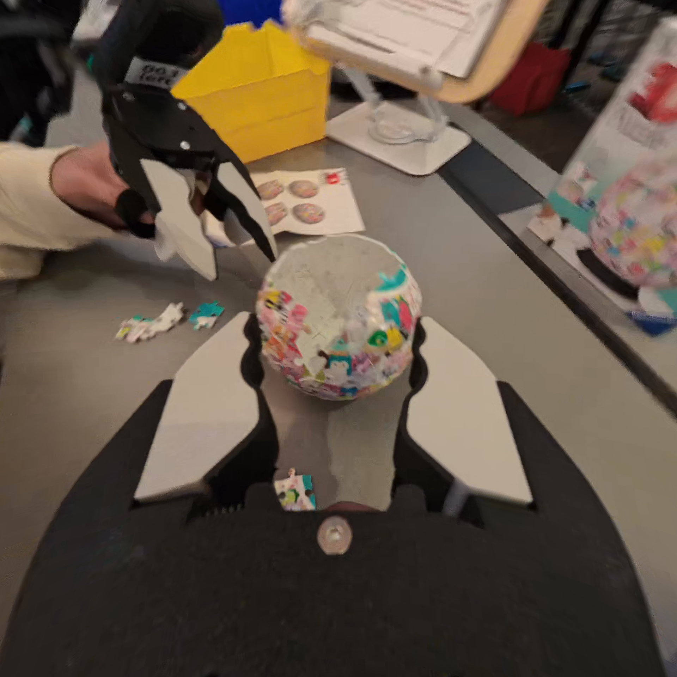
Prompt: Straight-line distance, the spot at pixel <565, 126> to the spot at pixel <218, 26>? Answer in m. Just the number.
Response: 2.643

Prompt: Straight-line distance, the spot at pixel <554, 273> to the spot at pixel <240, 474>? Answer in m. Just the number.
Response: 0.419

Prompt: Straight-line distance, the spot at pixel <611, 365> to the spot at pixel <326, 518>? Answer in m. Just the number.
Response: 0.367

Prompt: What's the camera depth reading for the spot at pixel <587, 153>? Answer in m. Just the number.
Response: 0.300

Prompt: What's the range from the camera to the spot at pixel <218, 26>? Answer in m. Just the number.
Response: 0.179

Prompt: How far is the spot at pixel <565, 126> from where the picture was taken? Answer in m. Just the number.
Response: 1.899

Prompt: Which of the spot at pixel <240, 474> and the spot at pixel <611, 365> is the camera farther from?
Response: spot at pixel <611, 365>

